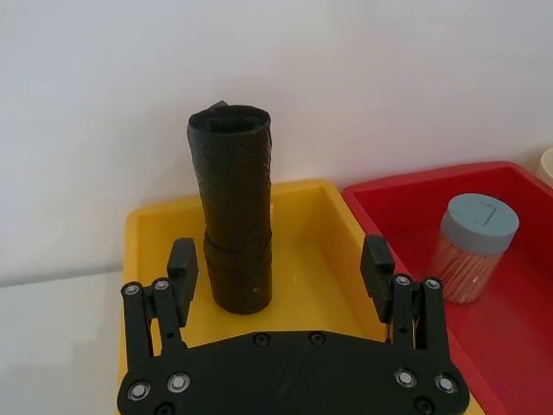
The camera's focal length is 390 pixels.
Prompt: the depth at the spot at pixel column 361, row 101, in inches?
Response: 12.5 in

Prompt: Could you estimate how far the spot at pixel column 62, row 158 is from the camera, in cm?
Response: 30.2 cm

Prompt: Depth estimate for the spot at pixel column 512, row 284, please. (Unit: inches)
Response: 14.3 in

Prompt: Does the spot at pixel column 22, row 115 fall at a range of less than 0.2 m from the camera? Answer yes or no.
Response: no

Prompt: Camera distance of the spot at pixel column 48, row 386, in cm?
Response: 28.5 cm

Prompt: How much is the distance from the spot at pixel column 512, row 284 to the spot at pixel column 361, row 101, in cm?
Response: 22.3 cm

